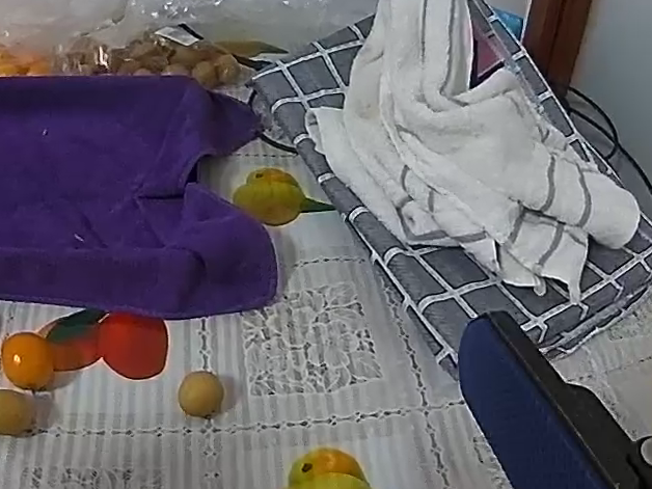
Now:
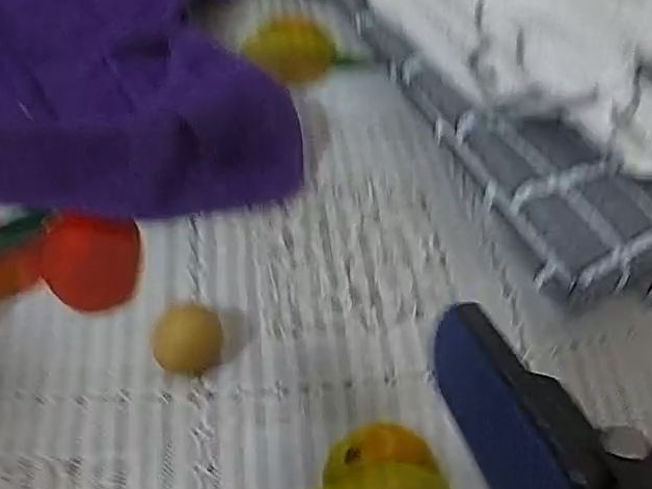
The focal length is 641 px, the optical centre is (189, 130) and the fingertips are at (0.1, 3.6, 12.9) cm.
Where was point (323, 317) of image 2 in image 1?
[289, 382]
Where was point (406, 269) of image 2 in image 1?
[345, 352]
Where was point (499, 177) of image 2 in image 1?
[409, 292]
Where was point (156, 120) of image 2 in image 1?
[176, 252]
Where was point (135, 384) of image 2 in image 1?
[165, 423]
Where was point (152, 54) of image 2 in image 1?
[169, 199]
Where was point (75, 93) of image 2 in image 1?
[112, 227]
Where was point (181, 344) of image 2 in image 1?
[196, 398]
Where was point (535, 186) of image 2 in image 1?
[434, 297]
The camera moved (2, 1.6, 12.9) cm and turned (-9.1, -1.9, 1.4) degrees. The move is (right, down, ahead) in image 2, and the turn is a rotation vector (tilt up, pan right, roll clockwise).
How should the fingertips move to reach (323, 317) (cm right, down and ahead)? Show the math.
Match in image 1: (289, 382)
Lens distortion: too large to triangulate
Depth by eye ~ 22.9 cm
Right of the camera ~ 5.0 cm
Down from the camera ~ 7.0 cm
Offset = (right, down, depth) - fingertips = (5.0, 7.0, 22.9) - (0.1, 3.6, 12.9) = (4.9, 3.4, 10.0) cm
Between the fingers? no
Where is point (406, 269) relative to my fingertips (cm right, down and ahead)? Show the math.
Match in image 1: (345, 352)
Lens distortion: large, but it mostly cancels out here
Corrected for the turn = (345, 352) rotated by (9.1, 1.9, -1.4) degrees = (365, 241)
Shift in x = 365 - 406 = -41 px
Pixels from centre = 365 - 189 = 176 px
Depth = (focal length * move right - pixels from centre * move ahead) / shift = (641 * 2 - 176 * 12.9) / (-41) = (1282 - 2270.4) / (-41) = -988.4 / (-41) = 24.1 cm
Right of the camera ~ 8.6 cm
Down from the camera ~ 5.5 cm
Offset = (right, down, depth) - fingertips = (8.6, 5.5, 24.1) - (0.1, 3.6, 12.9) = (8.5, 1.9, 11.2) cm
Between the fingers? no
